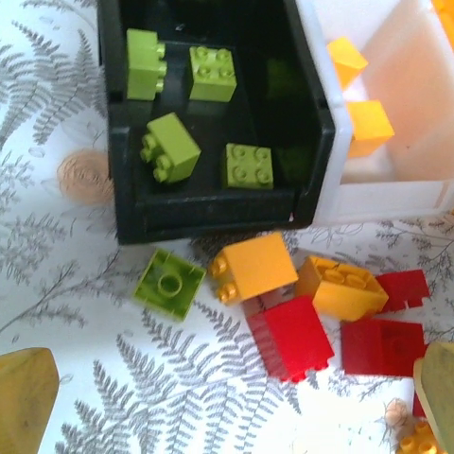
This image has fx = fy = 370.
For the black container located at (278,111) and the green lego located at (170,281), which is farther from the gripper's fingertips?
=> black container
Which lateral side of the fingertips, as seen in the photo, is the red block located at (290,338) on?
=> right
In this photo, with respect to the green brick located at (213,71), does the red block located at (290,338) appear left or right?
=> right
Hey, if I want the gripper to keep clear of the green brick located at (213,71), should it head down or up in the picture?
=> down
